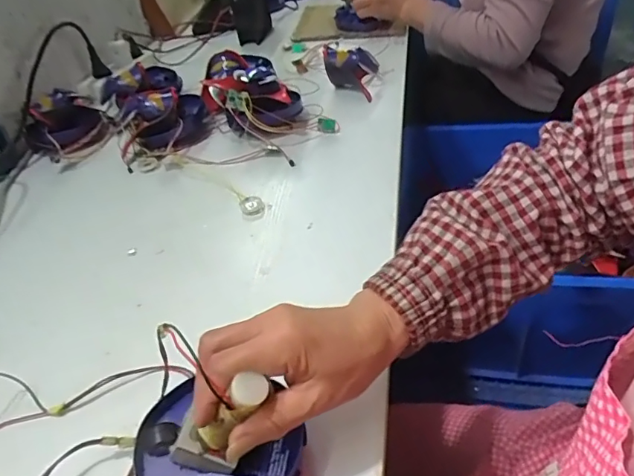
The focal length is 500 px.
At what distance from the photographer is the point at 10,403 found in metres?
0.405

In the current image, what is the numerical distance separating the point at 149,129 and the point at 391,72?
39.9cm

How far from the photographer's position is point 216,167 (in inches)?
25.61

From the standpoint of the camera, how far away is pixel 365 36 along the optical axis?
96.2 centimetres

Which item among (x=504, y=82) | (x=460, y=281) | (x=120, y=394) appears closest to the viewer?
(x=460, y=281)

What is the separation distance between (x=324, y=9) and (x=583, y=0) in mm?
524

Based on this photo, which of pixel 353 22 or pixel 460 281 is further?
pixel 353 22

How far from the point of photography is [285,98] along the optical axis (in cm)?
67.1

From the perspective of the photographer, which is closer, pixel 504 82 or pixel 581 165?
pixel 581 165

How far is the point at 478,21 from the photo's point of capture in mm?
850

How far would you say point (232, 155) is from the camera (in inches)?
26.31

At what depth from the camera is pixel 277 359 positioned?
0.284 meters

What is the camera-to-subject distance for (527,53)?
2.827ft

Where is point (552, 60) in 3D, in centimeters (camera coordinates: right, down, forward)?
(43.1, -32.5, 92.2)

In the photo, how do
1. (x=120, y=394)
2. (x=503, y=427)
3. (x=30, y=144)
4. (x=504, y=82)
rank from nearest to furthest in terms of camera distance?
(x=120, y=394) < (x=503, y=427) < (x=30, y=144) < (x=504, y=82)

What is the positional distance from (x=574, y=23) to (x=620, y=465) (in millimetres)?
907

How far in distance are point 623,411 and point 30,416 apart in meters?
0.402

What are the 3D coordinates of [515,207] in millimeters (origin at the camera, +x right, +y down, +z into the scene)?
(135, -21, 344)

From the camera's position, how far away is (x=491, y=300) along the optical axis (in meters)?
0.348

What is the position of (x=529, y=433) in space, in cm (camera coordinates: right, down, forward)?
(20.5, 18.9, 48.6)

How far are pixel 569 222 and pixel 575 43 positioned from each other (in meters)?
0.728

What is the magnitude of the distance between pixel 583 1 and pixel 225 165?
26.98 inches
